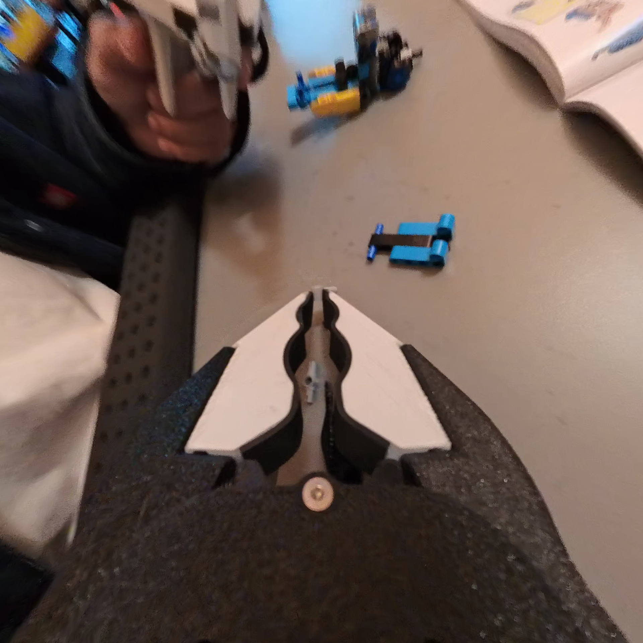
the spot at pixel (536, 211) depth value: 0.14 m
the grey connector seen at (313, 381) camera range: 0.16 m
closest to lens, the black perforated strip seen at (153, 313) or the spot at pixel (231, 196): The black perforated strip seen at (153, 313)
nearest pick (the spot at pixel (4, 282), the spot at pixel (393, 358)): The spot at pixel (393, 358)
the spot at pixel (229, 306) depth from viewpoint: 0.22 m
sensor-to-spot at pixel (33, 593) distance: 0.21 m
